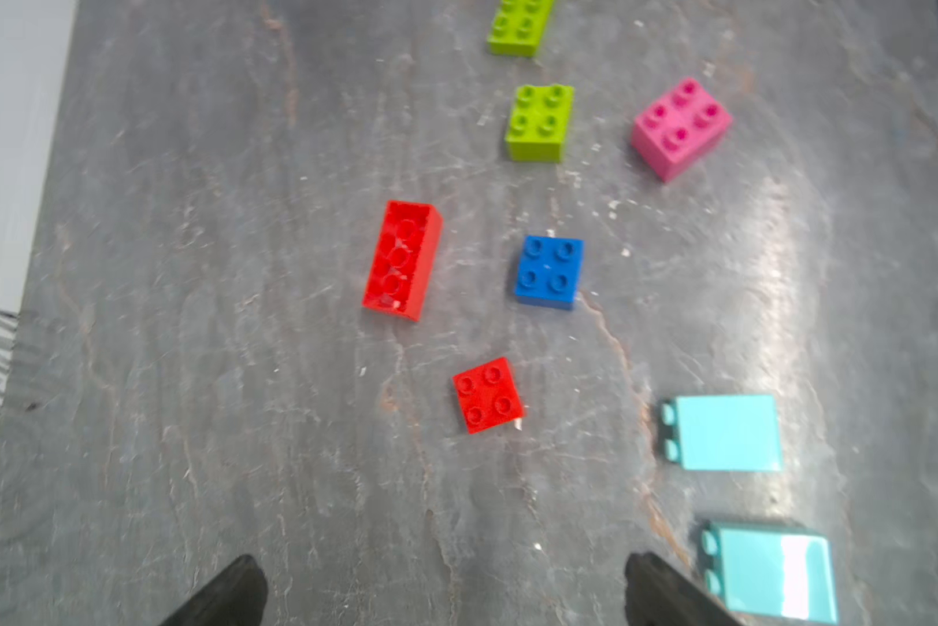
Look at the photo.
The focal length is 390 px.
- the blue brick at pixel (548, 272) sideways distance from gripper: Right: 5.5 cm.
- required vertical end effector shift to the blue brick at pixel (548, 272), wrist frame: Up: 2.8 cm.
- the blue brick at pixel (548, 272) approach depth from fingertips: 14.0 cm.
